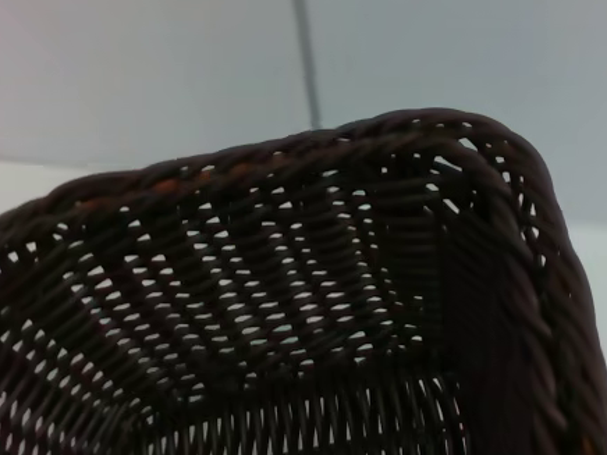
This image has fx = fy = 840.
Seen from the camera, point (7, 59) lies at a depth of 46 cm.
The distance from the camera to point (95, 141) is 49 cm.
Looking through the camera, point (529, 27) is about 36 cm away.
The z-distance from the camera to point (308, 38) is 39 cm.
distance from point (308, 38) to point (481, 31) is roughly 8 cm
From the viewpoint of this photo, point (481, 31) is 36 cm away.
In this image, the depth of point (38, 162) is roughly 52 cm.
